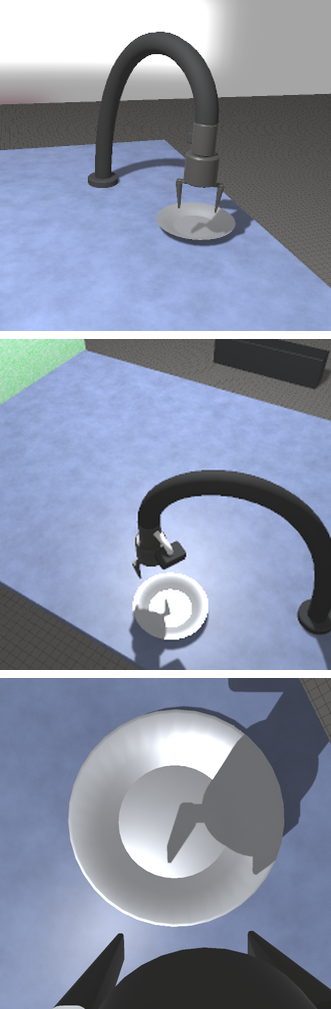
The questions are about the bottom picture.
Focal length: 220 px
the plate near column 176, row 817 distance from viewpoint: 20.8 centimetres.
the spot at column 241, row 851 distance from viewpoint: 20.3 centimetres.
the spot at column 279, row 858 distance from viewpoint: 21.2 centimetres.
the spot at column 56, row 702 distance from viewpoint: 20.6 centimetres.
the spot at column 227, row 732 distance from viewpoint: 18.4 centimetres.
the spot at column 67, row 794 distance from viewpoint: 21.4 centimetres.
